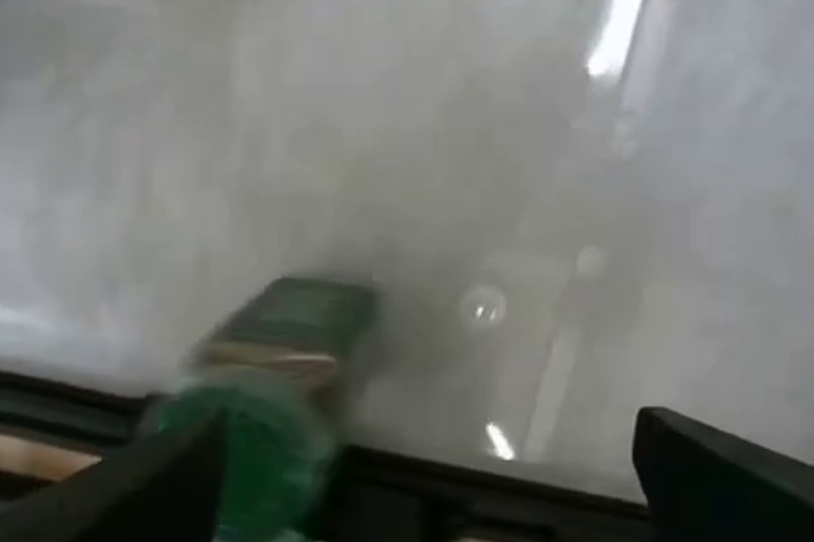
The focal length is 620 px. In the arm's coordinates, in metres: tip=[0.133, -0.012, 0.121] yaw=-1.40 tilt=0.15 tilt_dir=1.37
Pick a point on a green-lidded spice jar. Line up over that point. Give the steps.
Green-lidded spice jar: pixel (249, 455)
Spot straight below the gripper: (455, 271)
Error right in the picture ~ -0.046 m
Error up in the picture ~ -0.024 m
Picture right, in the arm's axes = (cos(yaw), sin(yaw)) = (cos(-1.40), sin(-1.40)) = (0.170, -0.985)
Picture up, in the arm's axes = (-sin(yaw), cos(yaw)) = (0.985, 0.170)
Move = error right * picture right + error up * picture up = -0.046 * (0.170, -0.985) + (-0.024) * (0.985, 0.170) = (-0.031, 0.041) m
Target = tip + move = (0.133, -0.012) + (-0.031, 0.041) = (0.102, 0.029) m
Distance to move = sqrt((-0.031)**2 + 0.041**2) = 0.051 m
Lined up before moving (within 0.02 m)? 0.051 >= 0.02, so no
